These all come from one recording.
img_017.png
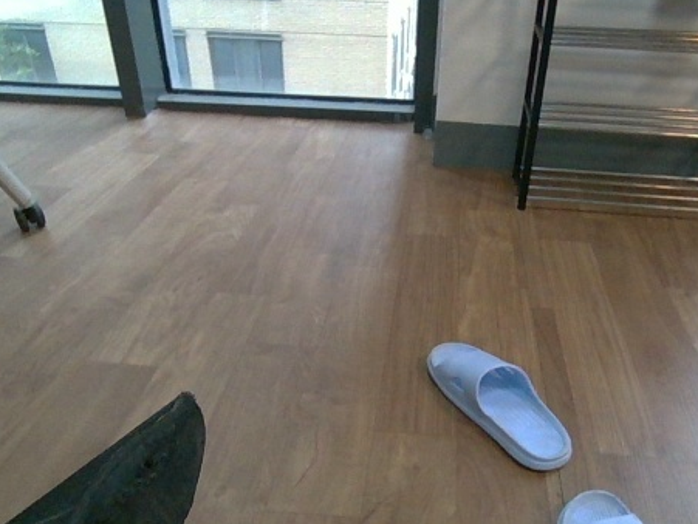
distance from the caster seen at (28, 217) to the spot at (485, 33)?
3.5 ft

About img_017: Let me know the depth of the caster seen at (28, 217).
4.3 ft

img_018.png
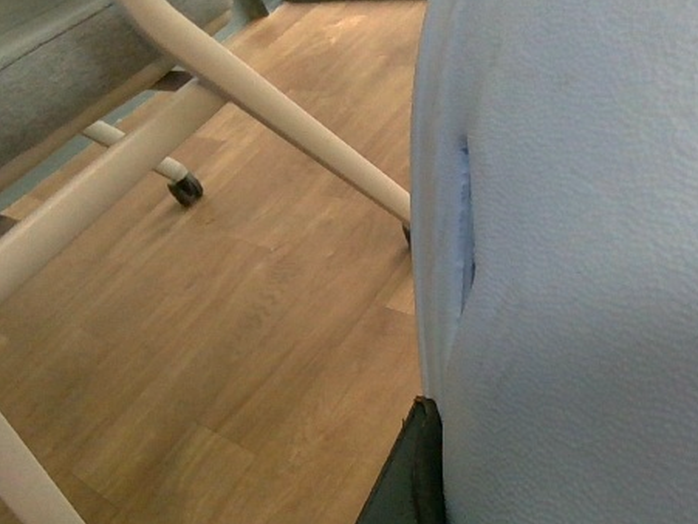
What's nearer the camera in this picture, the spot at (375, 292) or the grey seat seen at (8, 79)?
The grey seat seen at (8, 79)

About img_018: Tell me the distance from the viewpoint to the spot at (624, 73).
0.2 ft

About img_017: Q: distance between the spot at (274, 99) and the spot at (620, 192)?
3.8 ft

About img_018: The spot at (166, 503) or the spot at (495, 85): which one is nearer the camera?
The spot at (495, 85)

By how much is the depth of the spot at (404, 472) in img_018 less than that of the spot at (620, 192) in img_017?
4.4 ft

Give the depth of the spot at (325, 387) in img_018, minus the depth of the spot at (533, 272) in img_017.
-1.1 ft

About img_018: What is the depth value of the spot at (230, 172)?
4.3 ft

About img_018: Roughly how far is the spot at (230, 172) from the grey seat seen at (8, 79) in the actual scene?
2.8 ft

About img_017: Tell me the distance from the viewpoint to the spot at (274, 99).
6.8 ft

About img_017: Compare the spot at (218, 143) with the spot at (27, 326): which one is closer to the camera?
The spot at (27, 326)

